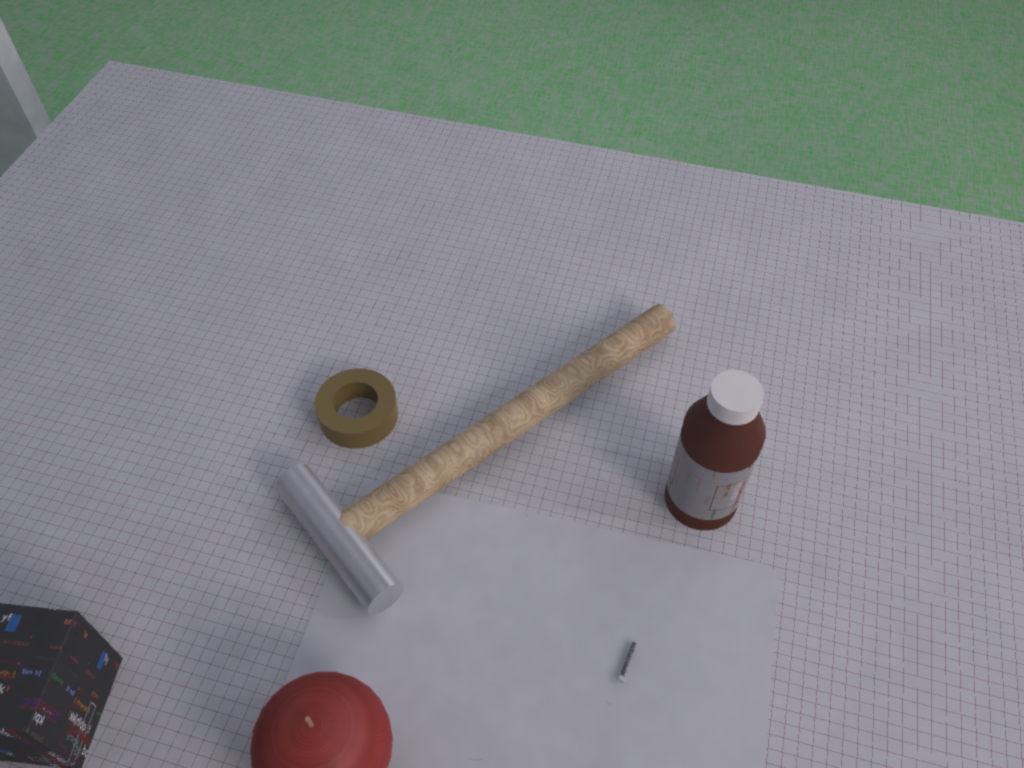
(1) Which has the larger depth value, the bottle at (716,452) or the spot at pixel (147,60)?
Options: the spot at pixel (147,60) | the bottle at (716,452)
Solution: the spot at pixel (147,60)
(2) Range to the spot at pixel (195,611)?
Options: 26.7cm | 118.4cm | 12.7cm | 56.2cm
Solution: 56.2cm
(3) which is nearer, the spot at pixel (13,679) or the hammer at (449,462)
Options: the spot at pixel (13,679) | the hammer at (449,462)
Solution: the spot at pixel (13,679)
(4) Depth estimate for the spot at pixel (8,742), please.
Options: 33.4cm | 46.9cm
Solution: 46.9cm
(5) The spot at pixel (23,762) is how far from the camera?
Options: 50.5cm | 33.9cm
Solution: 50.5cm
